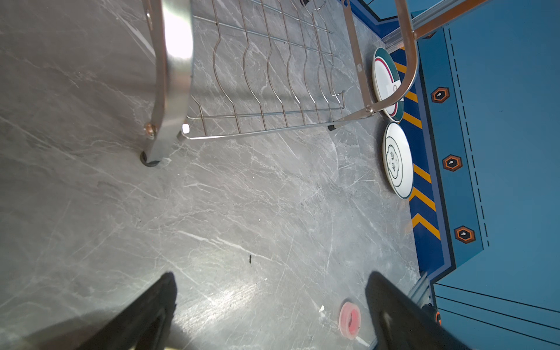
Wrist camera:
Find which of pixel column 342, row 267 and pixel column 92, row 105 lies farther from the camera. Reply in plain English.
From the camera's viewpoint, the farther of pixel column 342, row 267 and pixel column 92, row 105 is pixel column 342, row 267.
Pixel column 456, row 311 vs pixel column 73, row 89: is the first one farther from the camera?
Yes
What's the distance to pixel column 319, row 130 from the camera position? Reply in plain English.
The z-distance from the camera to pixel column 319, row 130 is 0.359 m.
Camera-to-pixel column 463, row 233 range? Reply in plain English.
Measured from the camera, pixel column 463, row 233 is 0.571 m away.
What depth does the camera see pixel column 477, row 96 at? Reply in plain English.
Looking through the camera, pixel column 477, row 96 is about 0.542 m away.
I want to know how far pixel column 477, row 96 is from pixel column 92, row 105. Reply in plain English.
In the real scene, pixel column 477, row 96 and pixel column 92, row 105 are separated by 0.822 m, point to point.
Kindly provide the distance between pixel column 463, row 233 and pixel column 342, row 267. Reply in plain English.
The real-world distance between pixel column 463, row 233 and pixel column 342, row 267 is approximately 0.481 m.
